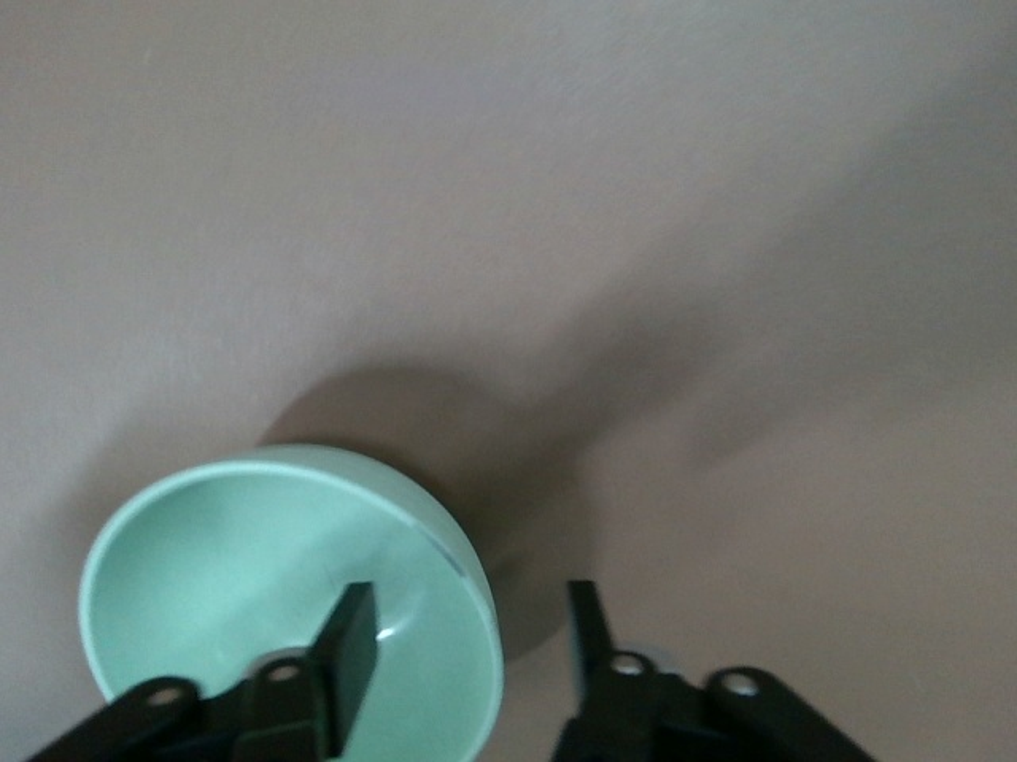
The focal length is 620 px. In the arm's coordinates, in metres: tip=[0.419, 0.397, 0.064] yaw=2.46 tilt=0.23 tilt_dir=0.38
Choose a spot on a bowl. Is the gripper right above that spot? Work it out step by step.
Bowl: pixel (286, 580)
Where the gripper would land: (473, 601)
Gap right in the picture ≈ -0.076 m
Gap up in the picture ≈ -0.028 m (measured parallel to the ground, though from here the point appears above the landing spot)
Picture right, in the arm's axes = (cos(yaw), sin(yaw)) = (cos(2.46), sin(2.46)) = (-0.777, 0.630)
Picture up, in the arm's axes = (-sin(yaw), cos(yaw)) = (-0.630, -0.777)
Move = gap right * picture right + gap up * picture up = -0.076 * (-0.777, 0.630) + (-0.028) * (-0.630, -0.777) = (0.077, -0.026) m
Goal = tip + move = (0.419, 0.397) + (0.077, -0.026) = (0.496, 0.371) m
Length of the move = sqrt(0.077^2 + (-0.026)^2) = 0.081 m
Lined up (within 0.02 m)? 0.081 >= 0.02, so no
